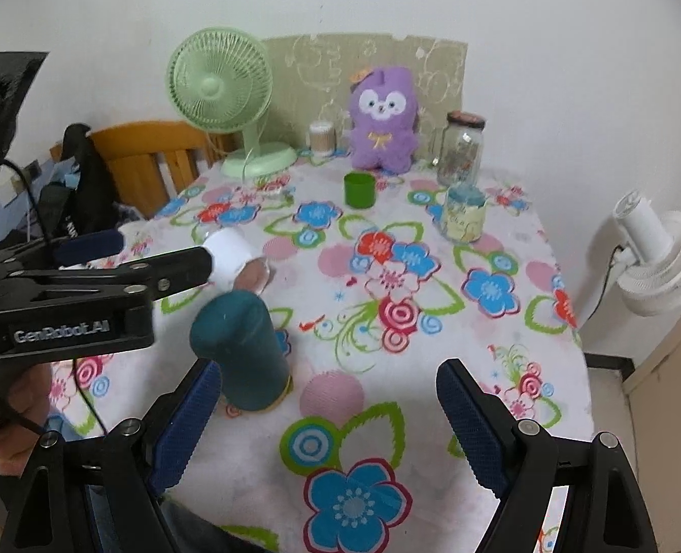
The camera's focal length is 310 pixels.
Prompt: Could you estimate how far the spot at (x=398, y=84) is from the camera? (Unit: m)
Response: 0.535

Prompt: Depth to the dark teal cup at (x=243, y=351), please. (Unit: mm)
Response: 198

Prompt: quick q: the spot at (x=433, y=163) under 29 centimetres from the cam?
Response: nope

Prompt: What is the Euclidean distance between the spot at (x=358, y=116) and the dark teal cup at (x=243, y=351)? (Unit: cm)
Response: 53.8

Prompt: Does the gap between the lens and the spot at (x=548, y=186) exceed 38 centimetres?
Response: yep

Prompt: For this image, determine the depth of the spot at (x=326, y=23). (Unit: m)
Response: 0.502

